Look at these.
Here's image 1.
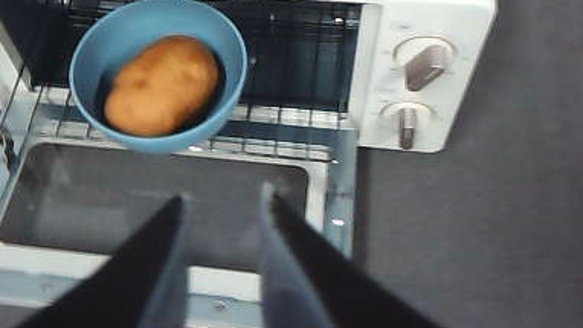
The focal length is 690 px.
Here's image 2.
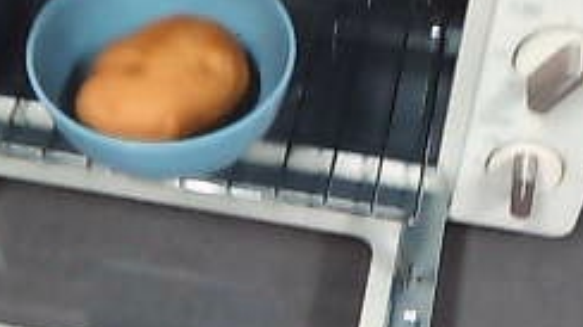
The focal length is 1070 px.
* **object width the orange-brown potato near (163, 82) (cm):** 8.4
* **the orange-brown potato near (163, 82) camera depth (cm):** 47.1
